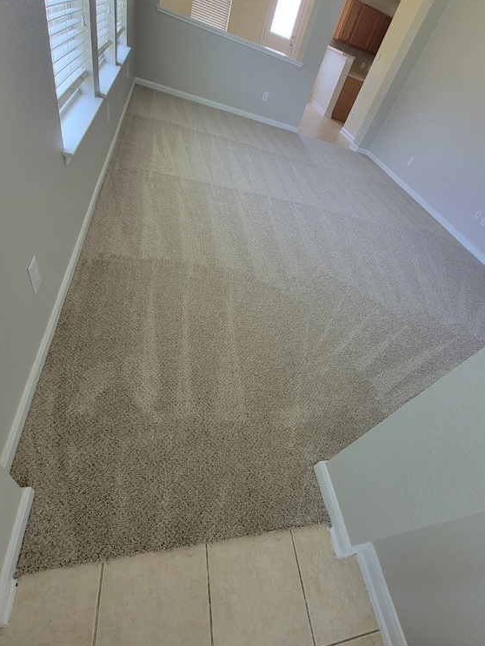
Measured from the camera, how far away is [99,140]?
2049 mm

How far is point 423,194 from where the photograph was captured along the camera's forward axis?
4006 mm

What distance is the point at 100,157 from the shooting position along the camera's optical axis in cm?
213

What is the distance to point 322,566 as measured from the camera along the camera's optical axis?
1035 mm

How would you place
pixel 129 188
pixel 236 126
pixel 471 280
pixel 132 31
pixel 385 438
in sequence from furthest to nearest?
pixel 236 126
pixel 132 31
pixel 471 280
pixel 129 188
pixel 385 438

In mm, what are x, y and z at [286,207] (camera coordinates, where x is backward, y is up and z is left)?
(-2814, 1019, -388)

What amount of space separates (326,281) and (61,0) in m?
1.84

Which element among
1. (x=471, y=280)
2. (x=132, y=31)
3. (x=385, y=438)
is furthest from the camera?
(x=132, y=31)

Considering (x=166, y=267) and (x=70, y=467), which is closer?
(x=70, y=467)

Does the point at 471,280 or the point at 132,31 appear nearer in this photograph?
the point at 471,280

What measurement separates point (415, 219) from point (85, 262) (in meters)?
3.46

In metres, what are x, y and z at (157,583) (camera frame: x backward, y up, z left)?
(-0.89, -0.72, 0.23)

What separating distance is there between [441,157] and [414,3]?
7.15 feet

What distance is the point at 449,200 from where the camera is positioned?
3664 mm

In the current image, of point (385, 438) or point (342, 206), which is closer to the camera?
point (385, 438)

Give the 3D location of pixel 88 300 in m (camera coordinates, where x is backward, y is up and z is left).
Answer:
(-1.51, 0.10, 0.72)

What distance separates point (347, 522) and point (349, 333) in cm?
103

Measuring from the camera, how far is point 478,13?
349 cm

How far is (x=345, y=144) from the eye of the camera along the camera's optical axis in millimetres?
5074

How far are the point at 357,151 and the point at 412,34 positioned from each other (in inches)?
55.5

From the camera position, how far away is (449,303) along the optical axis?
2426mm

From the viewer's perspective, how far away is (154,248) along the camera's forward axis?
1.89 meters

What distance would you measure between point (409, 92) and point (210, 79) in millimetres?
2689
